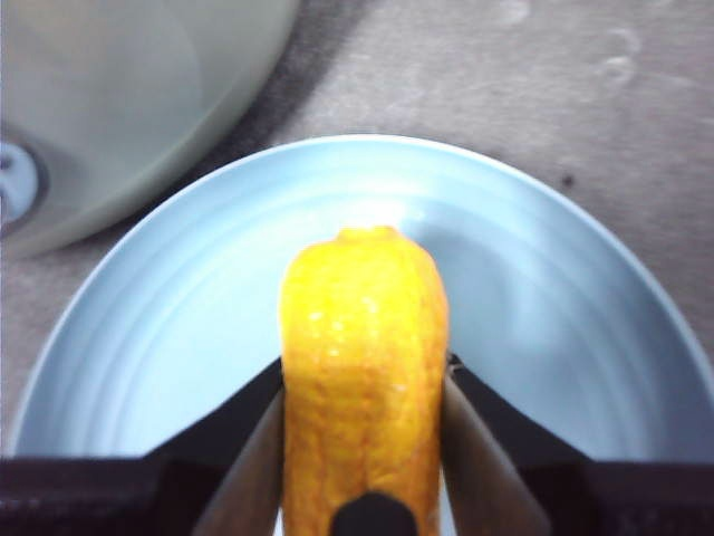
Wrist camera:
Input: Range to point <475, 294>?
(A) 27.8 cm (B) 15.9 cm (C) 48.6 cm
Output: B
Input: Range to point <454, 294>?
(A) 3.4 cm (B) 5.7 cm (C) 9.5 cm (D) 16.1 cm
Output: D
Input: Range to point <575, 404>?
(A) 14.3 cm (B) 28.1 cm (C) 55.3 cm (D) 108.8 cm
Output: A
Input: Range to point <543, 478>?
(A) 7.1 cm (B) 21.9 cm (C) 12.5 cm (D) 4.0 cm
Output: A
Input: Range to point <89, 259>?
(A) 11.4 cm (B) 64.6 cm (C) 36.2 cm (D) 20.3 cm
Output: D
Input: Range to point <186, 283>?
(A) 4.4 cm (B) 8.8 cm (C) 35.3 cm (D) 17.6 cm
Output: D
